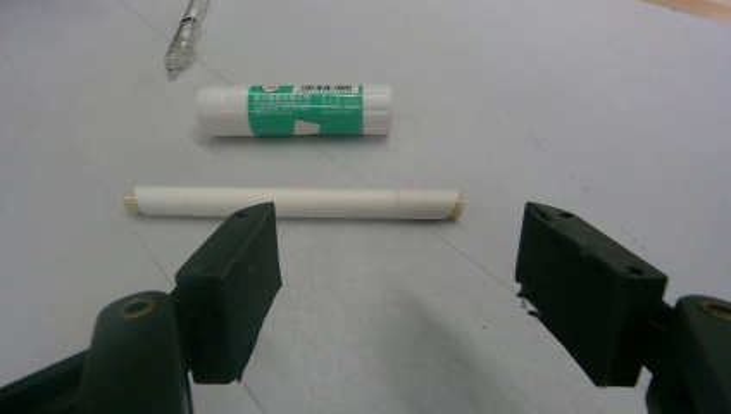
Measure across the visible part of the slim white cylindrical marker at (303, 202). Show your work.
Actual size ~ 14.9 cm
Edge pixels: (124, 200), (462, 205)
Apparent size = sqrt((462 - 124)**2 + (205 - 200)**2) = 338 px
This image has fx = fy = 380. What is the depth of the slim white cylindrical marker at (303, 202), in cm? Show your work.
Depth = focal length * actual size / apparent size = 380 * 14.9 / 338 = 16.8 cm
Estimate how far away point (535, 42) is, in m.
0.26
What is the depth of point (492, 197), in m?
0.18
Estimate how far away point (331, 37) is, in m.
0.27
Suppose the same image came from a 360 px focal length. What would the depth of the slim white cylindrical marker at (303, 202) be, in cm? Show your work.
Depth = focal length * actual size / apparent size = 360 * 14.9 / 338 = 15.9 cm
